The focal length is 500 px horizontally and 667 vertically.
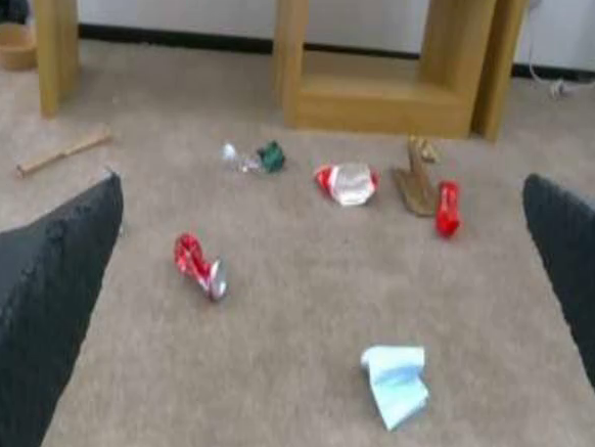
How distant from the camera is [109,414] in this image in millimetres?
648

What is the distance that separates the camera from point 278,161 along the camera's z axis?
121.2cm

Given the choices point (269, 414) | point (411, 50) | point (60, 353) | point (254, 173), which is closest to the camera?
point (60, 353)

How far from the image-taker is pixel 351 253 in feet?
3.281

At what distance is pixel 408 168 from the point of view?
1.329 m

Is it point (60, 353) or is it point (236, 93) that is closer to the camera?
point (60, 353)

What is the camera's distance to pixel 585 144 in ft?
5.445

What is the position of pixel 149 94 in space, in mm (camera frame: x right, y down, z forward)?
(-456, -299, 1491)

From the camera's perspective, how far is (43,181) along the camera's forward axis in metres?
1.037

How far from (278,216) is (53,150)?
1.830ft

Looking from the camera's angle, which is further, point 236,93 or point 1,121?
point 236,93

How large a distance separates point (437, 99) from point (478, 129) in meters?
0.198

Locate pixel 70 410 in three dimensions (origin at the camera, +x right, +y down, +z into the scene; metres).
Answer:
(-0.300, 0.184, 0.645)

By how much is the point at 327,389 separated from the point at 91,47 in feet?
4.770

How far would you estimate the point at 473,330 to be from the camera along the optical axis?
2.862 feet

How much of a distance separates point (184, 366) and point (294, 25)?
0.852 metres

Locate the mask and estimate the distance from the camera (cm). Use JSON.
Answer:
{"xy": [396, 382], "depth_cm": 72.1}

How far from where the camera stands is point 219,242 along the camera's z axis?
962mm
